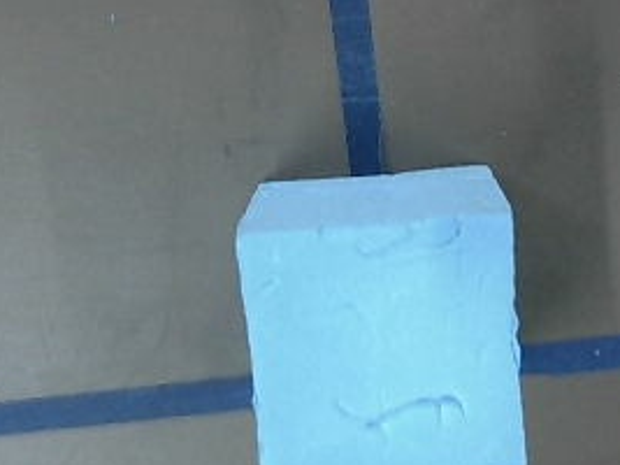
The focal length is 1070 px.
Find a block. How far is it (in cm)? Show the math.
Location: (375, 277)
Opposite edges: (249, 340), (517, 319)
Size in pixels = sqrt((517 - 249)^2 + (340 - 319)^2) = 269 px
True size ≈ 5.8 cm
Distance = focal length * true size / size in pixels = 1070 * 5.8 / 269 = 23.1 cm
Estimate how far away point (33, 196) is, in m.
0.284
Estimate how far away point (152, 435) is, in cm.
30.0
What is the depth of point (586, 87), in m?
0.277
